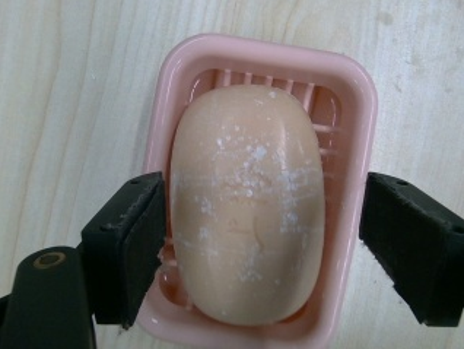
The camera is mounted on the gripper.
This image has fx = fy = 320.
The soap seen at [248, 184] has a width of 4.6 centimetres.
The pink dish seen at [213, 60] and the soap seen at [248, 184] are 6.5 centimetres apart.
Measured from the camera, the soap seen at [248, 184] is 8.9 centimetres away.
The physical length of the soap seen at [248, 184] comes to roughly 8.3 centimetres.
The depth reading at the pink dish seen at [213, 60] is 12.9 centimetres.
